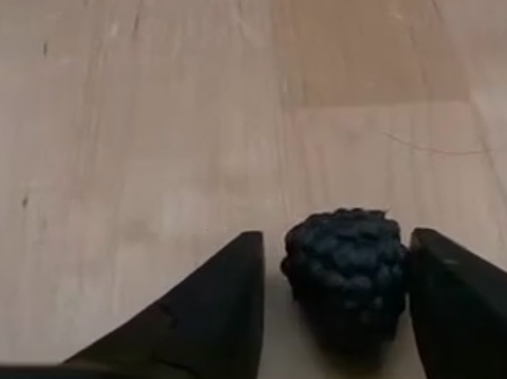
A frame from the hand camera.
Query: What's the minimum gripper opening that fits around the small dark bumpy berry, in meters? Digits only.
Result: 0.020
